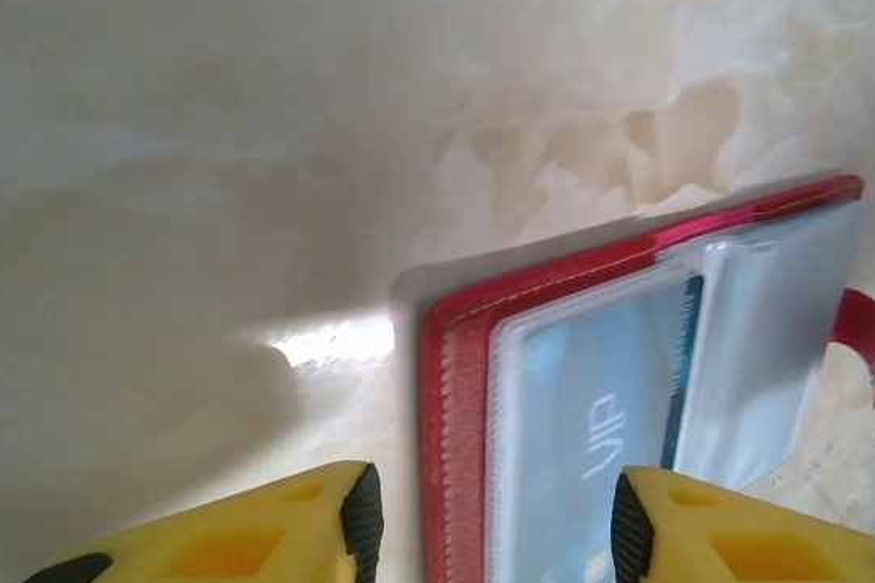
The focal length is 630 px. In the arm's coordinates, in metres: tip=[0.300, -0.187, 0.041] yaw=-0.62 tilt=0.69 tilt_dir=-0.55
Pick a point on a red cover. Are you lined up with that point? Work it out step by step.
Red cover: at (461, 322)
Where the gripper would land if it went straight down: (400, 407)
Gap right in the image ≈ 0.011 m
Gap up in the image ≈ 0.016 m
Image right, in the arm's axes = (cos(yaw), sin(yaw)) = (cos(-0.62), sin(-0.62)) = (0.814, -0.581)
Image up, in the arm's axes = (-sin(yaw), cos(yaw)) = (0.581, 0.814)
Move = gap right * image right + gap up * image up = 0.011 * (0.814, -0.581) + 0.016 * (0.581, 0.814) = (0.018, 0.007) m
New position = tip + move = (0.300, -0.187) + (0.018, 0.007) = (0.318, -0.180) m
Length of the move = sqrt(0.018^2 + 0.007^2) = 0.019 m
Lined up (within 0.02 m)? 0.019 < 0.02, so yes
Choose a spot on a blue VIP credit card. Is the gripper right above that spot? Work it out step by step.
Blue VIP credit card: at (592, 367)
Where the gripper would land if it went straight down: (400, 407)
Gap right in the image ≈ 0.040 m
Gap up in the image ≈ -0.002 m
Image right, in the arm's axes = (cos(yaw), sin(yaw)) = (cos(-0.62), sin(-0.62)) = (0.814, -0.581)
Image up, in the arm's axes = (-sin(yaw), cos(yaw)) = (0.581, 0.814)
Move = gap right * image right + gap up * image up = 0.040 * (0.814, -0.581) + (-0.002) * (0.581, 0.814) = (0.031, -0.025) m
New position = tip + move = (0.300, -0.187) + (0.031, -0.025) = (0.331, -0.212) m
Length of the move = sqrt(0.031^2 + (-0.025)^2) = 0.040 m
Lined up (within 0.02 m)? 0.040 >= 0.02, so no
